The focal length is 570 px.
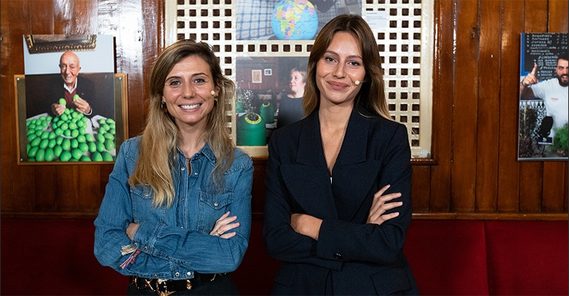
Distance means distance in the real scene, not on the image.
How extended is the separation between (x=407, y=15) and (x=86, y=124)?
1487 mm

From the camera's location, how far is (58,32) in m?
2.51

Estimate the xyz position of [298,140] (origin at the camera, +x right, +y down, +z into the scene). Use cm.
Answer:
(5, -2, 193)

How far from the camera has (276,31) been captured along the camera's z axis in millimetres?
2480

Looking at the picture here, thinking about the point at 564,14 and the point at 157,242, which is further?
the point at 564,14

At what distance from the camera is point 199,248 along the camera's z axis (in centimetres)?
172

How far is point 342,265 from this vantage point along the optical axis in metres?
1.74

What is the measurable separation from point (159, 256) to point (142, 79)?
3.36 feet

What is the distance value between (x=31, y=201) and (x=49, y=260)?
0.93 feet

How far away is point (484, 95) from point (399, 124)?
0.82 metres

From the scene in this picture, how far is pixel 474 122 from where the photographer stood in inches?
98.8

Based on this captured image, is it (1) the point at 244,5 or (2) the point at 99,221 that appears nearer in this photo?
(2) the point at 99,221

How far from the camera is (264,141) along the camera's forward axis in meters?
2.53

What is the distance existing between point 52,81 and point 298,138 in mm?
1244

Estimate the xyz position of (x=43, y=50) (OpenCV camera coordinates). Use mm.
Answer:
(-1054, -425, 2502)

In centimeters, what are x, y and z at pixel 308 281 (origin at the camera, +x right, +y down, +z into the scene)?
(7, 41, 177)

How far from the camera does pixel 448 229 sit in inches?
97.5

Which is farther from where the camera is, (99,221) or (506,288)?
(506,288)

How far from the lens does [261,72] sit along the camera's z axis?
98.4 inches

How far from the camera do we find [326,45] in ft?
6.17

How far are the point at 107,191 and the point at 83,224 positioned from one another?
0.75 m
